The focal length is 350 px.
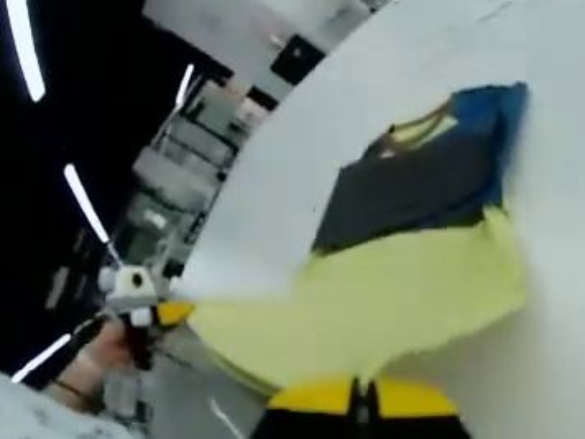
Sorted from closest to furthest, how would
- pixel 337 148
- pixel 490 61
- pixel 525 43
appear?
pixel 525 43
pixel 490 61
pixel 337 148

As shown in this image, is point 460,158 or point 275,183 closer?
point 460,158

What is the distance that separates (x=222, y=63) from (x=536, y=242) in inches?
144.19

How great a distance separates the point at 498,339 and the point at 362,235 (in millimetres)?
219

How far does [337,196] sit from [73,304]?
661.7 centimetres

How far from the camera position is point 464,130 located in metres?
0.327

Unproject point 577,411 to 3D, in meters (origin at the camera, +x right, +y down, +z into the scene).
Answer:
(0.154, 0.114, 0.123)

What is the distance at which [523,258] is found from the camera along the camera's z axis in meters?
0.208

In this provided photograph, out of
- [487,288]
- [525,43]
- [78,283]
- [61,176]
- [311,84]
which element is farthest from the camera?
[78,283]

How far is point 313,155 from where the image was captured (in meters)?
0.770

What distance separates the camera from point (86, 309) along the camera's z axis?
17.878 ft

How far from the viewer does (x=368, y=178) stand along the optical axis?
1.519 ft

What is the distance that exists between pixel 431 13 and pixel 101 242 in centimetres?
643.7

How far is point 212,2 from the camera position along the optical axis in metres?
2.716

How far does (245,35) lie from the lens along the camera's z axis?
9.583 feet

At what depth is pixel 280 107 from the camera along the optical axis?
157.5 centimetres

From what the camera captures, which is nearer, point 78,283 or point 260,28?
point 260,28

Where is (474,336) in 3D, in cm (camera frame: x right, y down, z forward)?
(13.1, 8.8, 21.9)

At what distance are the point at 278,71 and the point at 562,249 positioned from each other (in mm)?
3008

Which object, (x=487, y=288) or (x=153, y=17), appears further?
(x=153, y=17)

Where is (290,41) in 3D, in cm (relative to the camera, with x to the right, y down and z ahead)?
(-7.2, -147.7, 262.7)

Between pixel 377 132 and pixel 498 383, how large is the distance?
432 millimetres

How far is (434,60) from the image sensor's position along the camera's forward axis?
1.554ft
